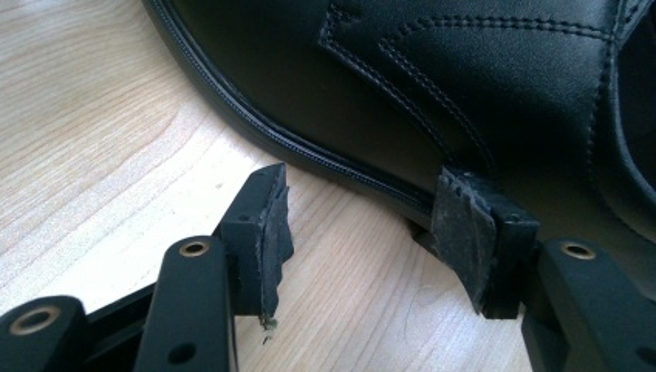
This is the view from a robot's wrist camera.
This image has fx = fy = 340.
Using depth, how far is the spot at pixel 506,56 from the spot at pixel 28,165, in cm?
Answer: 15.4 centimeters
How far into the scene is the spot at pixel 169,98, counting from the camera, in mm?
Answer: 141 millimeters
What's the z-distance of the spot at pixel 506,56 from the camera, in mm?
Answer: 73 millimeters
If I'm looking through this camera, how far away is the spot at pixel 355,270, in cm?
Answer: 13.7 centimeters
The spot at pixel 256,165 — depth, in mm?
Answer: 141 millimeters
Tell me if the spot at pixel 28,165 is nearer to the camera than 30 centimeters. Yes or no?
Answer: yes
